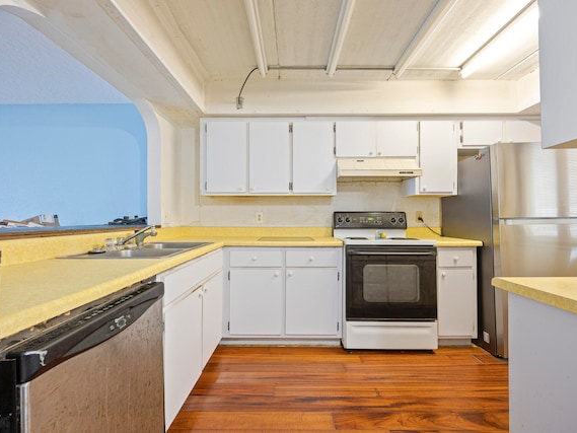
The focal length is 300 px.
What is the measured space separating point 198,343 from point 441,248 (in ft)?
6.73

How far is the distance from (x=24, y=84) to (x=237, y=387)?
3538mm

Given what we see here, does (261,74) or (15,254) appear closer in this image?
(15,254)

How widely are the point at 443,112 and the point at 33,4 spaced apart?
306 centimetres

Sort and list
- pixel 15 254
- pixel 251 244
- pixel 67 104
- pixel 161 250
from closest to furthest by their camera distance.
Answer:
1. pixel 15 254
2. pixel 161 250
3. pixel 251 244
4. pixel 67 104

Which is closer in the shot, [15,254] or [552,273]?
[15,254]

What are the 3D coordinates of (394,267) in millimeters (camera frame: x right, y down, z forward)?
(857, 410, 2460)

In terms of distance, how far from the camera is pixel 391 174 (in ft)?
8.95

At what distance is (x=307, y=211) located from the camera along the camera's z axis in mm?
3175

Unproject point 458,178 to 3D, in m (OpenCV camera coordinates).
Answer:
(1.59, -0.35, 2.85)

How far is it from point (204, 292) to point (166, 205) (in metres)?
1.18

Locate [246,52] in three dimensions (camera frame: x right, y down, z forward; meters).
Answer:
(-0.34, -1.34, 2.49)

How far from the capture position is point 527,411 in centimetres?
93

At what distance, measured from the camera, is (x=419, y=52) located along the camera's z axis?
240 cm

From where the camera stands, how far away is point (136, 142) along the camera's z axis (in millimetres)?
3524

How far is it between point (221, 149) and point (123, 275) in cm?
200

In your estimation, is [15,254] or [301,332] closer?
[15,254]

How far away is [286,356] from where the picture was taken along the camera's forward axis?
7.84 feet

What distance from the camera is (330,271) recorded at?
8.42 feet

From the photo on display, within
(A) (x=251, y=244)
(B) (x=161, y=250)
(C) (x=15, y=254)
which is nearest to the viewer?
(C) (x=15, y=254)

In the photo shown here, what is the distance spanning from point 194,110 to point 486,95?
2.76 metres

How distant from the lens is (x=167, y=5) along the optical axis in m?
1.87

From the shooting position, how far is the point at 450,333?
2.58 meters
